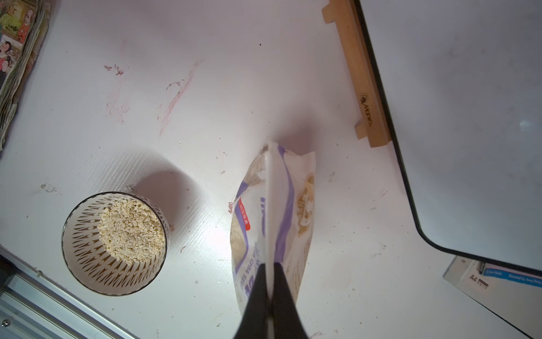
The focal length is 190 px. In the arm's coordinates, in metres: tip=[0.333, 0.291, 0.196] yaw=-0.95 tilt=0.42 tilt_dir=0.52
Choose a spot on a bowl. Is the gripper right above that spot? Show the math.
Bowl: pixel (88, 258)
Going straight down, the gripper lands at: (263, 198)
Error right in the image: about -0.211 m
Error up in the image: about -0.060 m
Image right, in the arm's axes = (cos(yaw), sin(yaw)) = (cos(-0.95), sin(-0.95)) = (0.582, -0.813)
Image up, in the arm's axes = (-sin(yaw), cos(yaw)) = (0.813, 0.582)
Move = error right * image right + error up * image up = -0.211 * (0.582, -0.813) + (-0.060) * (0.813, 0.582) = (-0.172, 0.137) m
Goal = tip + move = (0.333, 0.291) + (-0.172, 0.137) = (0.161, 0.428) m
Length of the move = sqrt((-0.172)^2 + 0.137^2) = 0.220 m
Lined up (within 0.02 m)? 0.220 >= 0.02, so no
